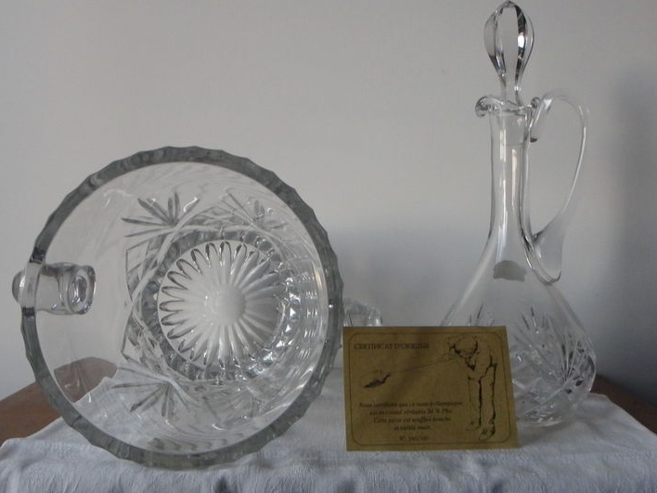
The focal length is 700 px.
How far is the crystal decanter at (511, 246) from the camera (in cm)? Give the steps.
Opposite edges: (506, 0), (522, 422)
Physical span ~ 33.7 cm
Span in pixels = sqrt((522 - 506)**2 + (422 - 0)**2) = 422 px
Depth = focal length * physical span / span in pixels = 700 * 33.7 / 422 = 55.9 cm
